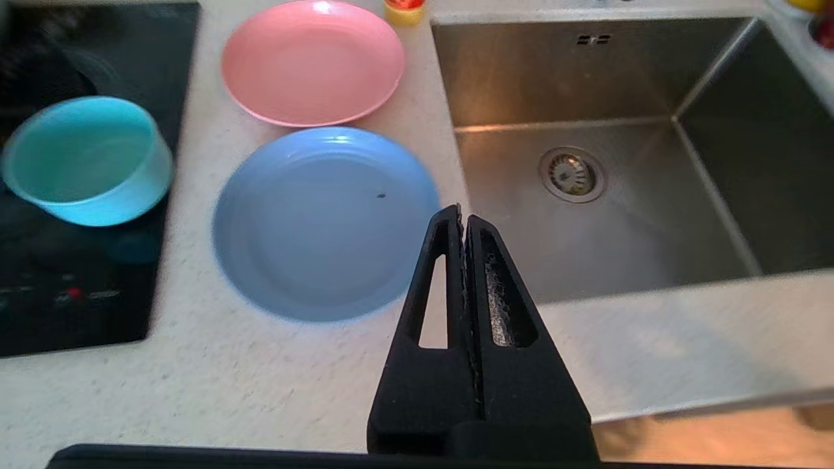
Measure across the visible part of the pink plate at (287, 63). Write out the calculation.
True size ≈ 19.6 cm
Edges: (221, 63), (404, 63)
Size in pixels = 404 − 221 = 183 px
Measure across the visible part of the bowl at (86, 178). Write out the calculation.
True size ≈ 11.5 cm
Edges: (86, 97), (86, 226)
Size in pixels = 226 − 97 = 129 px
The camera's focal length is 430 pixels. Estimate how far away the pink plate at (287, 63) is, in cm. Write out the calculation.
Distance from the camera = focal length × true size ÷ size in pixels = 430 × 19.6 ÷ 183 = 46.1 cm
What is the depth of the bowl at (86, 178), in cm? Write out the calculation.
Distance from the camera = focal length × true size ÷ size in pixels = 430 × 11.5 ÷ 129 = 38.3 cm
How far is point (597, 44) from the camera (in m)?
0.639
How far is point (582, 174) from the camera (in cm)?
72.8
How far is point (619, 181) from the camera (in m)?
0.727
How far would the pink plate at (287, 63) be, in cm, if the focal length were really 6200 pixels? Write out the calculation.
Distance from the camera = focal length × true size ÷ size in pixels = 6200 × 19.6 ÷ 183 = 664.0 cm
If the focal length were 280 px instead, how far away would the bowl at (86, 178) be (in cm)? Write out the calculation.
Distance from the camera = focal length × true size ÷ size in pixels = 280 × 11.5 ÷ 129 = 25.0 cm
